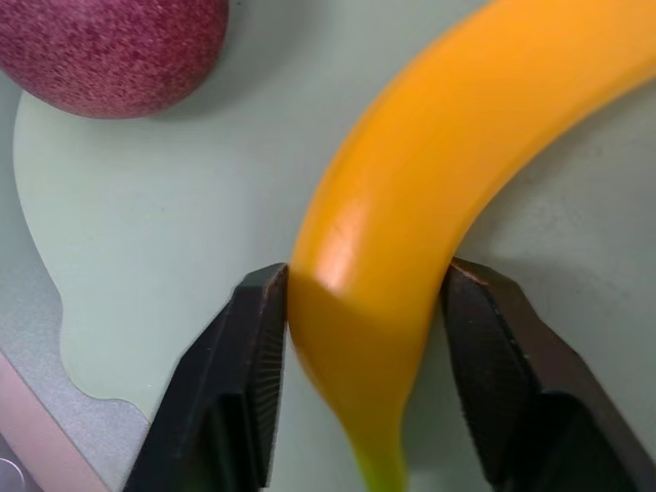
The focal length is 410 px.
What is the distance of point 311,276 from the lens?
87 millimetres

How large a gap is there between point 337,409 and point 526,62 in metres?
0.080

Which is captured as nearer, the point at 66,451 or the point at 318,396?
the point at 318,396

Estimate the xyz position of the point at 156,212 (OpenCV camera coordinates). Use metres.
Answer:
(-0.051, -0.010, 0.123)

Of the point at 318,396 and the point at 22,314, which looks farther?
the point at 22,314

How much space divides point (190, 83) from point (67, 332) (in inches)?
3.40

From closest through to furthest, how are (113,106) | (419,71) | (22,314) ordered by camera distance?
(419,71) < (113,106) < (22,314)

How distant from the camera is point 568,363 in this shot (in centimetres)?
6.1

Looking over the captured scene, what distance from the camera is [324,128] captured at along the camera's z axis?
110 mm

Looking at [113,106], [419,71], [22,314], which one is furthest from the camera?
[22,314]

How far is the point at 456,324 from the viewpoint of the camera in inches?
3.27

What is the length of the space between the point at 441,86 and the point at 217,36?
0.064m

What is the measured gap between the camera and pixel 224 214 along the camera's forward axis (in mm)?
117

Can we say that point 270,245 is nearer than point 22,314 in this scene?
Yes

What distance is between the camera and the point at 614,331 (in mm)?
87

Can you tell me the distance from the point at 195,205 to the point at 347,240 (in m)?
0.057

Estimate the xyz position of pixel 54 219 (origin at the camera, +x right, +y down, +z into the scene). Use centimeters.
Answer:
(-8.8, -0.8, 13.1)

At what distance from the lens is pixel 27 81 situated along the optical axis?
10.0 cm

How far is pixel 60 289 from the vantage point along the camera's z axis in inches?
5.07

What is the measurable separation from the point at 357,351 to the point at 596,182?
0.215 feet

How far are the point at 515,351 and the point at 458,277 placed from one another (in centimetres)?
2.2

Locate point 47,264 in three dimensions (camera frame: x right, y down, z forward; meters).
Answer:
(-0.090, 0.006, 0.131)

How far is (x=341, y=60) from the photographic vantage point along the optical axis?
0.112 metres
